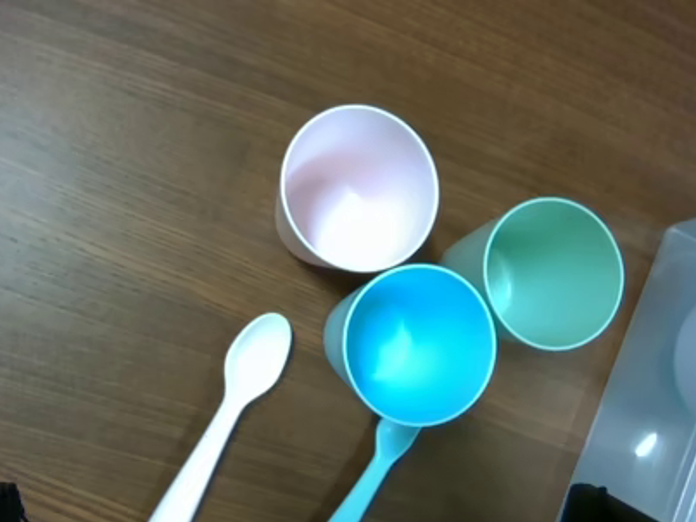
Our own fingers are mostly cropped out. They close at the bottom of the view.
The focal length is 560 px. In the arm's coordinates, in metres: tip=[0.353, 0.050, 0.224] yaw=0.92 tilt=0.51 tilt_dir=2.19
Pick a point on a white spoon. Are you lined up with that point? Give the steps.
White spoon: at (256, 356)
Where the gripper would land: (226, 383)
Error right in the picture ≈ 0.017 m
Error up in the picture ≈ 0.016 m
Picture right, in the arm's axes = (cos(yaw), sin(yaw)) = (cos(0.92), sin(0.92)) = (0.606, 0.796)
Picture up, in the arm's axes = (-sin(yaw), cos(yaw)) = (-0.796, 0.606)
Move = error right * picture right + error up * picture up = 0.017 * (0.606, 0.796) + 0.016 * (-0.796, 0.606) = (-0.002, 0.023) m
New position = tip + move = (0.353, 0.050) + (-0.002, 0.023) = (0.351, 0.073) m
Distance to move = sqrt((-0.002)^2 + 0.023^2) = 0.023 m
Lined up (within 0.02 m)? 0.023 >= 0.02, so no
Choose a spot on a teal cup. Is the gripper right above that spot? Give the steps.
Teal cup: at (541, 261)
Where the gripper would land: (226, 383)
Error right in the picture ≈ 0.185 m
Error up in the picture ≈ 0.074 m
Picture right, in the arm's axes = (cos(yaw), sin(yaw)) = (cos(0.92), sin(0.92)) = (0.606, 0.796)
Picture up, in the arm's axes = (-sin(yaw), cos(yaw)) = (-0.796, 0.606)
Move = error right * picture right + error up * picture up = 0.185 * (0.606, 0.796) + 0.074 * (-0.796, 0.606) = (0.053, 0.192) m
New position = tip + move = (0.353, 0.050) + (0.053, 0.192) = (0.406, 0.242) m
Distance to move = sqrt(0.053^2 + 0.192^2) = 0.199 m
Lined up (within 0.02 m)? 0.199 >= 0.02, so no
